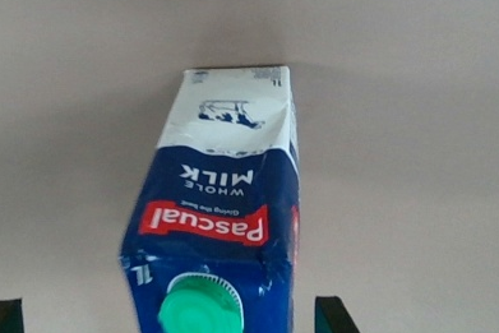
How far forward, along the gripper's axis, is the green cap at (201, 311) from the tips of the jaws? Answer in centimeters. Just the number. 1.9
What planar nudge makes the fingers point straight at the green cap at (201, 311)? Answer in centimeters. 1.0 to the right; 1.2 down
